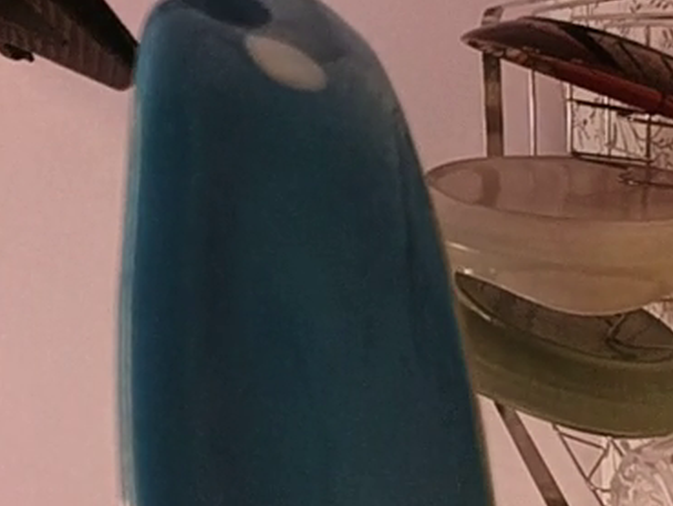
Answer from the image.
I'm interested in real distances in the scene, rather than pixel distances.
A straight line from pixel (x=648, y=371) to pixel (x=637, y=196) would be 8.5 cm long.
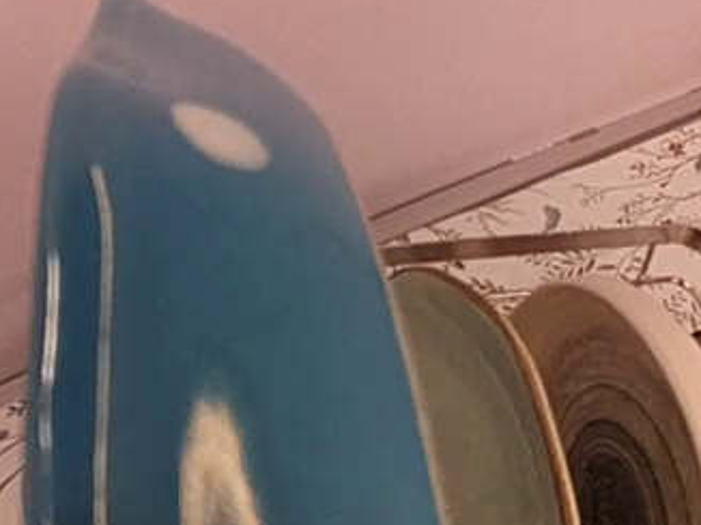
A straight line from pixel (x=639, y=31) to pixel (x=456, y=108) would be 17.7 cm long.
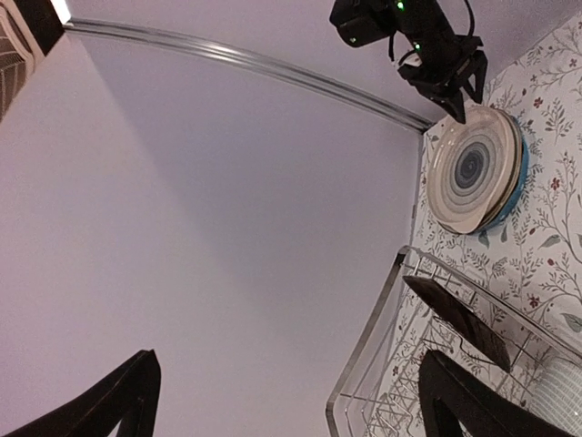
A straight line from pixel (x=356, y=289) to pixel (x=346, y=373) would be 17.2 cm long.
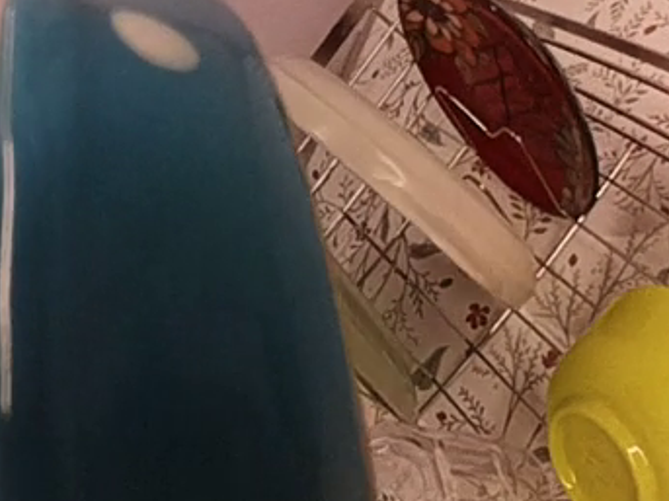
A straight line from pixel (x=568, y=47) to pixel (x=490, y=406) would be 24.6 cm long.
